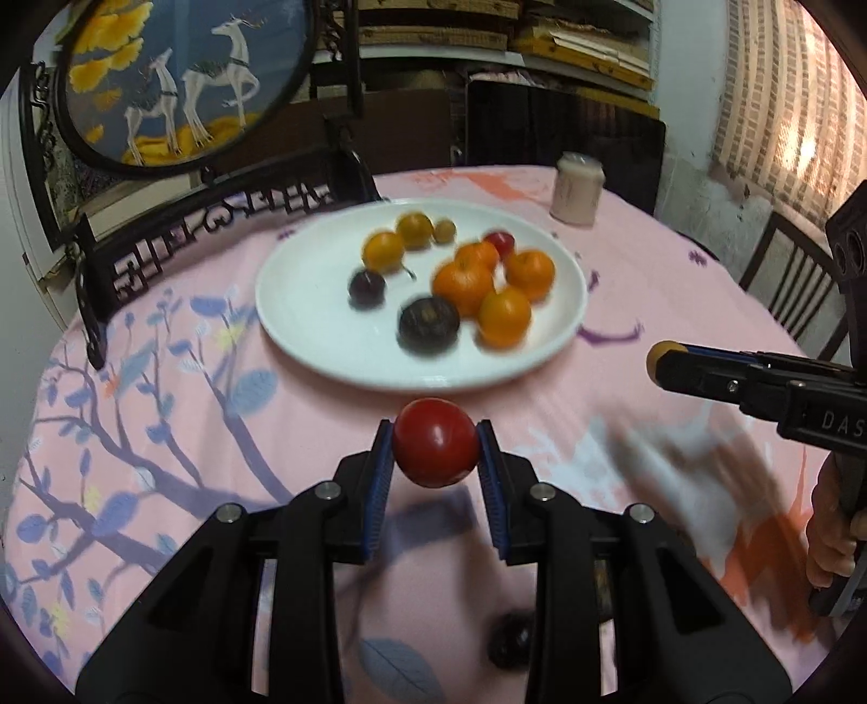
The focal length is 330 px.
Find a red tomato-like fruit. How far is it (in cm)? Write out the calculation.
Pixel: (435, 441)
Endpoints: (423, 398), (447, 486)
Size in the image = √((447 − 423)² + (486 − 398)²) = 91 px
Real size ≈ 3.1 cm
Distance = focal length × real size ÷ size in the image = 330 × 3.1 ÷ 91 = 11.2 cm
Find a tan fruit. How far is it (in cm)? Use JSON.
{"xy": [660, 351], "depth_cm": 12.5}
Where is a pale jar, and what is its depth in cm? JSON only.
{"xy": [577, 187], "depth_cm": 35.4}
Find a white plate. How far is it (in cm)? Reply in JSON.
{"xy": [304, 303], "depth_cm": 24.7}
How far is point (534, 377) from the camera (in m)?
0.208
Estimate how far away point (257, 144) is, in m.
0.792
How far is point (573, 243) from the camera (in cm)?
34.6
